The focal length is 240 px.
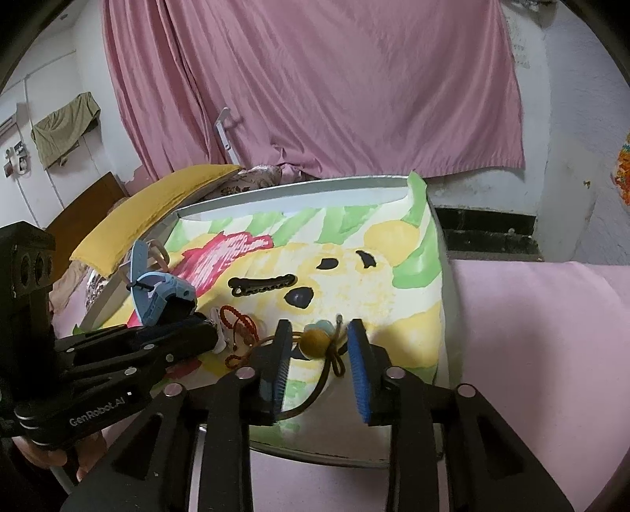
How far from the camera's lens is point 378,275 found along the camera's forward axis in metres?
0.18

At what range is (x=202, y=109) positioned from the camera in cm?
104.6

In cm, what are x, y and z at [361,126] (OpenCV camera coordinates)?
(21.3, -66.2, 100.4)

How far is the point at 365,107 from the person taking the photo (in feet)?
3.04

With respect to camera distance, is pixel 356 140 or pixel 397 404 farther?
pixel 356 140

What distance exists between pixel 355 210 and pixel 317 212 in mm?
43

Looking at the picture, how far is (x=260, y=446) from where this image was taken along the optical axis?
8.1 cm

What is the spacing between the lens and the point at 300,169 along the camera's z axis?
118.4cm

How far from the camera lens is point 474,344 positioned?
121 millimetres

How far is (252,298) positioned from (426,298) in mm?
132

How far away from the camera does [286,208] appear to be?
0.941 feet

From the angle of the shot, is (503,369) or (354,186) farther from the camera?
(354,186)

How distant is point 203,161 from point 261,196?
1.40 m

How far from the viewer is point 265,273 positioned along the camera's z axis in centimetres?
21.0

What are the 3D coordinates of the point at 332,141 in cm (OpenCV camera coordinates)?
(7.6, -62.6, 110.4)

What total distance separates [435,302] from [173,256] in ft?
1.01

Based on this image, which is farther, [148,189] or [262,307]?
[148,189]

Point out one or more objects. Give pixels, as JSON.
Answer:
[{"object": "bead bangle", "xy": [315, 342]}]
